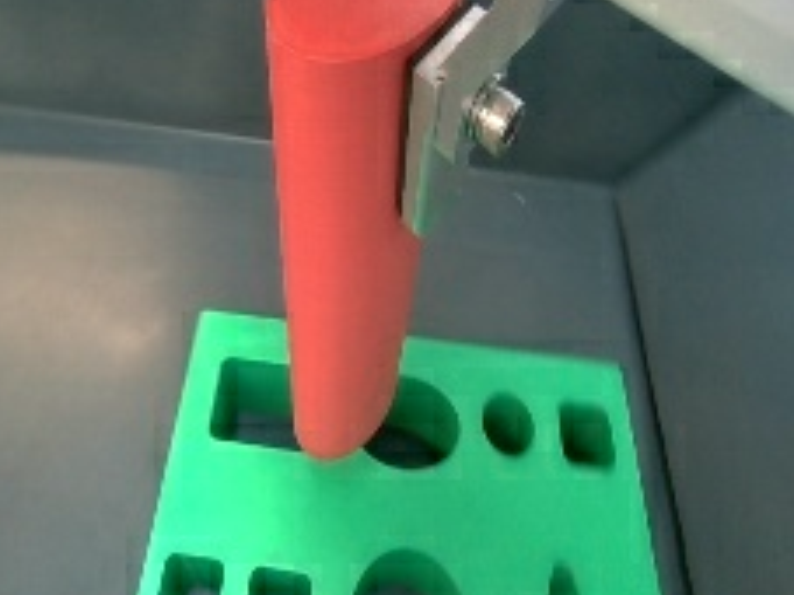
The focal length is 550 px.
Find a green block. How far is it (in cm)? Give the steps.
Position in the image: (522, 523)
Edge pixels: (159, 507), (641, 507)
Size in pixels = 641 - 159 = 482 px
Real size ≈ 22.8 cm
Distance = focal length · real size / size in pixels = 550 · 22.8 / 482 = 26.0 cm
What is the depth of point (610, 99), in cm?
38.4
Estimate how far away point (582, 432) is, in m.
0.29
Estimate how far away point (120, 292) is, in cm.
36.5
